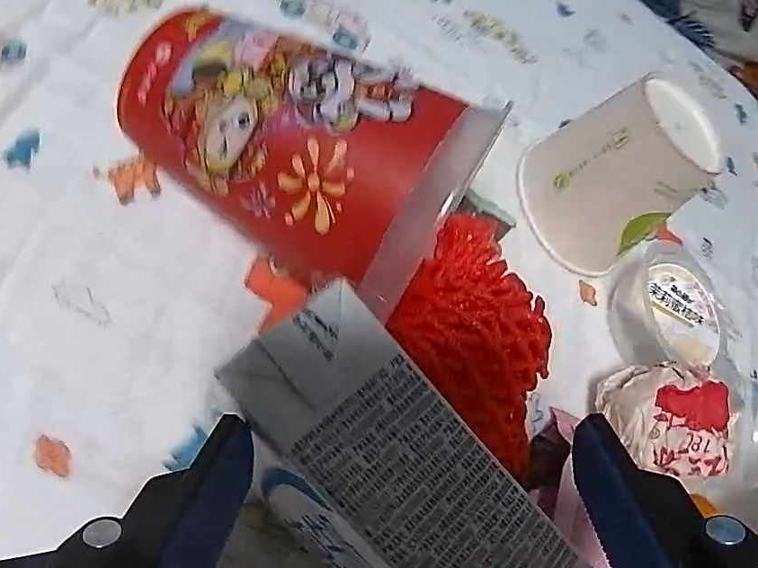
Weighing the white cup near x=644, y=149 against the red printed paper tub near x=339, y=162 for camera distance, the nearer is the red printed paper tub.
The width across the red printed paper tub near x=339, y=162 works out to 6.0 centimeters.
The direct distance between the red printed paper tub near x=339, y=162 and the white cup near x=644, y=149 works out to 12.9 centimeters.
